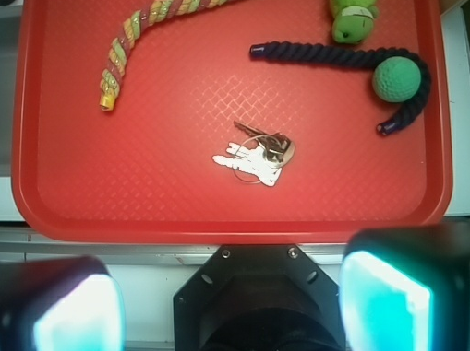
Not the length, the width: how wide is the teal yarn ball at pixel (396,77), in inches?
1.6
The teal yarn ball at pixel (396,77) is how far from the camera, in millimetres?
261
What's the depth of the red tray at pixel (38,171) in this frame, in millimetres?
283
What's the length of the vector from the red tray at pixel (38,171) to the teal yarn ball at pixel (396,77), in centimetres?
34.1
